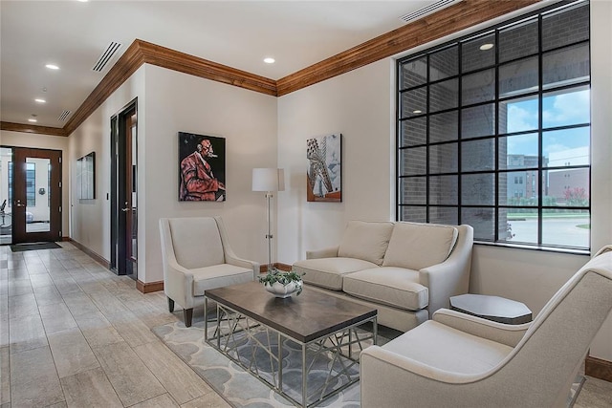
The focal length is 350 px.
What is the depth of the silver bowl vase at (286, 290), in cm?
249.6
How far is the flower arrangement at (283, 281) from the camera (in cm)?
253.1
